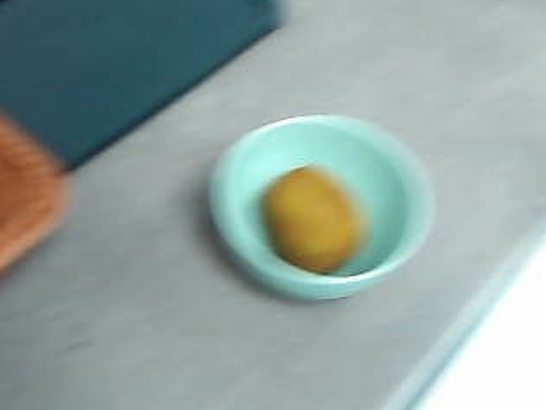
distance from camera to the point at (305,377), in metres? roughly 0.442 metres
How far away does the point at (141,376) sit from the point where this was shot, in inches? roughly 16.9 inches
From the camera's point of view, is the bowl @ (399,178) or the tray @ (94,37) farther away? the tray
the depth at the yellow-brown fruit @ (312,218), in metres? roughly 0.456 metres
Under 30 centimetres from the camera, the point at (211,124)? no
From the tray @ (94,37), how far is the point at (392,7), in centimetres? roughly 24.0 centimetres
